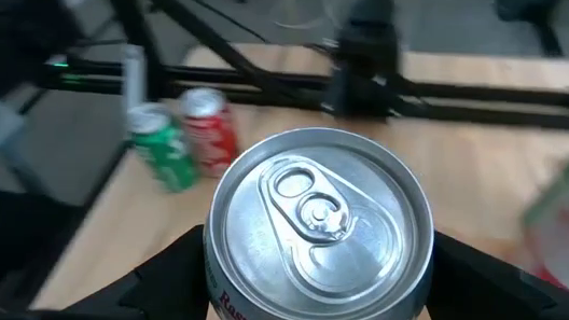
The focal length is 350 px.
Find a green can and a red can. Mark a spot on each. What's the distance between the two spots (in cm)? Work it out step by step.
Green can: pixel (161, 145), depth ~ 43.4 cm
Red can: pixel (209, 129), depth ~ 44.1 cm
Difference across the image ~ 6.3 cm
Depth difference = 44.1 - 43.4 = 0.7 cm
Straight-line distance = sqrt(difference across the image**2 + depth difference**2) = sqrt(6.3**2 + 0.7**2) = 6.3 cm
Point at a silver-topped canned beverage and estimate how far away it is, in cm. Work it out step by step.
Location: (319, 226)
Edge pixels: (205, 240), (430, 257)
Size in the image = sqrt((430 - 205)**2 + (257 - 240)**2) = 226 px
Physical size ~ 5.3 cm
Distance from the camera = focal length * physical size / size in the image = 350 * 5.3 / 226 = 8.2 cm
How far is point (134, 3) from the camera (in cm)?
51.4
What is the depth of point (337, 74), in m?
0.59
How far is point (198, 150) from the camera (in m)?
0.47
